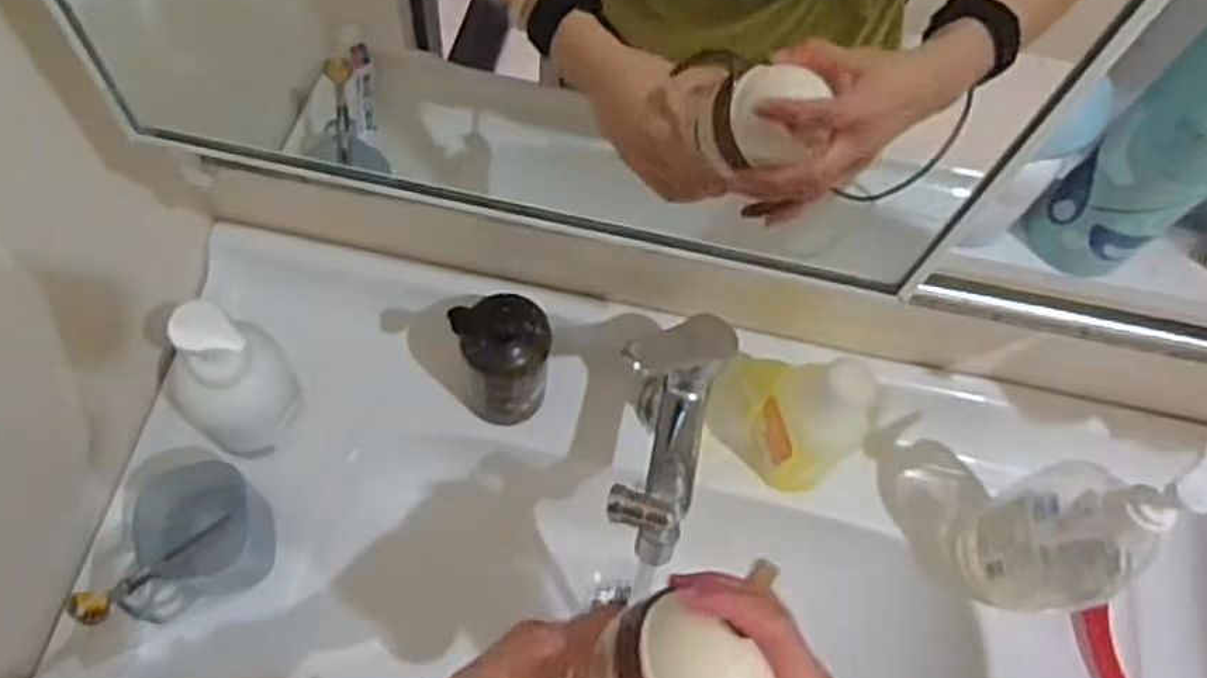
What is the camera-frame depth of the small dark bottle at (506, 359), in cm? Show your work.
Opposite edges: (500, 293), (501, 426)
Actual size parallel to the image plane ≈ 10.0 cm
Size in pixels = √((501 - 500)² + (426 - 293)²) = 133 px
Focal length ≈ 860 px
Depth = focal length × actual size / size in pixels = 860 × 10.0 / 133 = 64.7 cm
